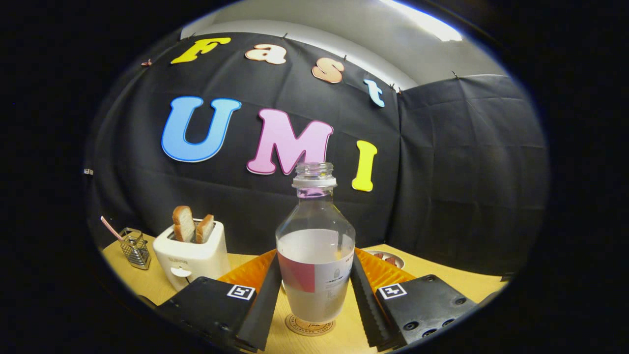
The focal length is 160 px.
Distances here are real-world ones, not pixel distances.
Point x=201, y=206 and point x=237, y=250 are 8.8 in apart.
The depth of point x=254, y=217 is 21.1 in.
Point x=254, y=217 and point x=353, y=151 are 23.0 in apart.
